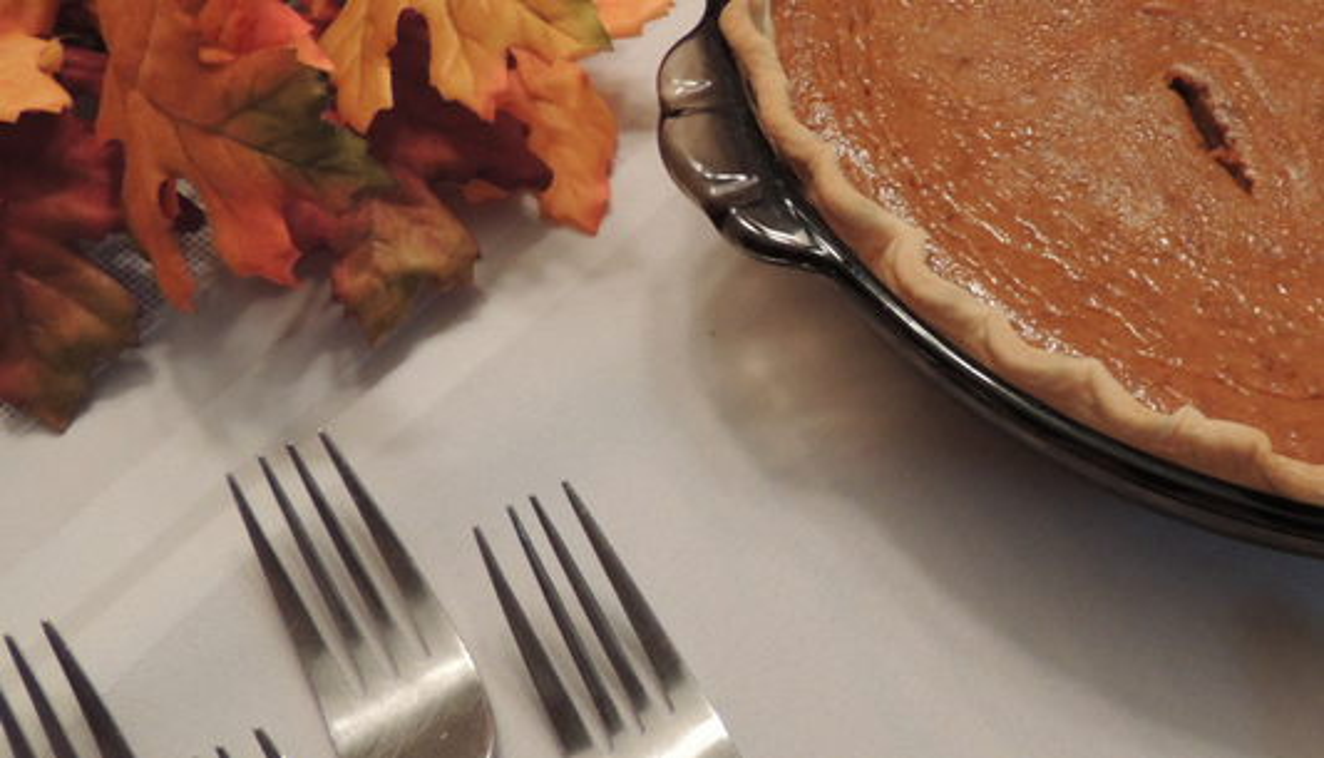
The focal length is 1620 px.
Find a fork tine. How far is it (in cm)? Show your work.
Location: (567, 630)
Edges: (510, 508), (617, 731)
Apparent span = √((617 − 510)² + (731 − 508)²) = 247 px
Physical span ≈ 4.4 cm
Distance = focal length × physical span / apparent span = 1620 × 4.4 / 247 = 28.9 cm
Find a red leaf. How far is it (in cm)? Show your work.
Location: (445, 127)
Edges: (391, 65), (545, 187)
Apparent span = √((545 − 391)² + (187 − 65)²) = 196 px
Physical span ≈ 4.1 cm
Distance = focal length × physical span / apparent span = 1620 × 4.1 / 196 = 33.9 cm
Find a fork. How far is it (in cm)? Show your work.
Location: (647, 709)
Edges: (507, 508), (679, 756)
Apparent span = √((679 − 507)² + (756 − 508)²) = 302 px
Physical span ≈ 5.4 cm
Distance = focal length × physical span / apparent span = 1620 × 5.4 / 302 = 29.0 cm
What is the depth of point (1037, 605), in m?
0.309
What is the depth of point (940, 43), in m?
0.339
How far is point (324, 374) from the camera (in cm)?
33.6
